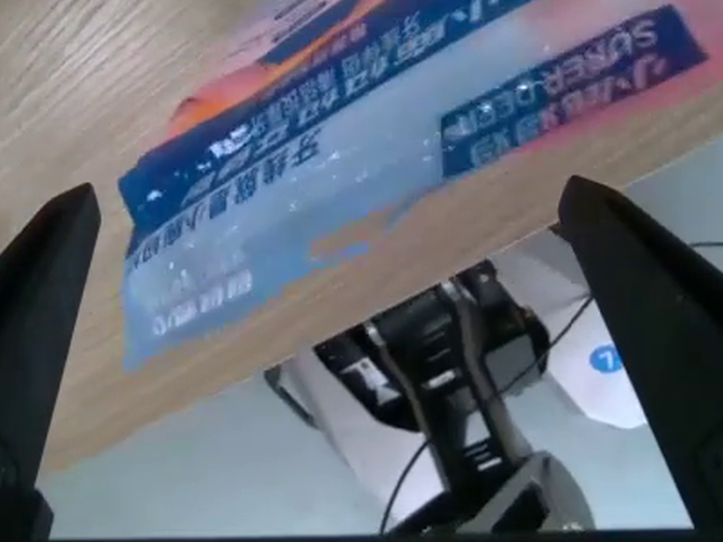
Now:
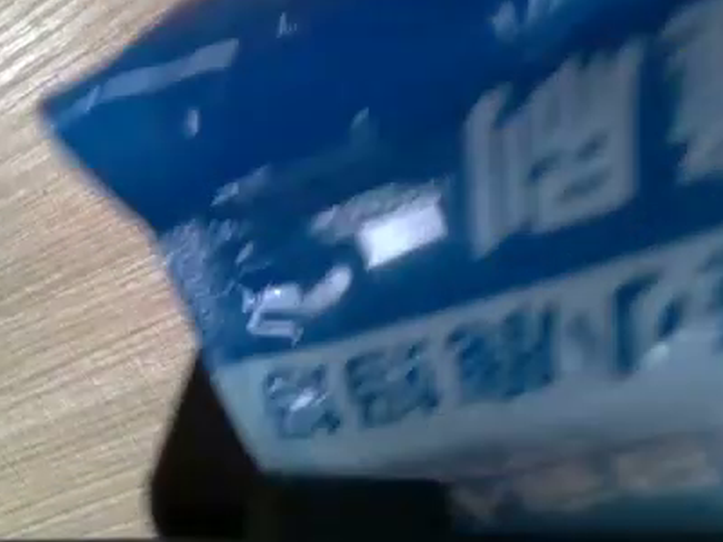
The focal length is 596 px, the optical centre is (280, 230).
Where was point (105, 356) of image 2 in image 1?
hidden
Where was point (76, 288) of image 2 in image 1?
[130, 134]
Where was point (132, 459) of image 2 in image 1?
hidden
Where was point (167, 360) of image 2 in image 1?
hidden
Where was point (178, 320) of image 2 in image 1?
hidden
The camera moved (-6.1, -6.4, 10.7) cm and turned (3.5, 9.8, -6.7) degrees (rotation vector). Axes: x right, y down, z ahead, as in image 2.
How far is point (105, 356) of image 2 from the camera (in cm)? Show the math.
Same point in image 1: hidden, so can't triangulate
Depth by eye ≈ 20.4 cm
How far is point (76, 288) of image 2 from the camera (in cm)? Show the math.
Same point in image 1: (130, 134)
Lens distortion: small
With the camera's turn undone = (130, 134) rotated by (-3.5, -9.8, 6.7) degrees = (29, 143)
Parallax in y = 143 − 288 = -145 px
Pixels from centre = 143 − 230 = -87 px
Depth = (focal length × move down − pixels from centre × move ahead) / parallax = (596 × (-6.4) − (-87) × 10.7) / (-145) = (-3814.4 − (-930.9)) / (-145) = -2883.5 / (-145) = 19.9 cm
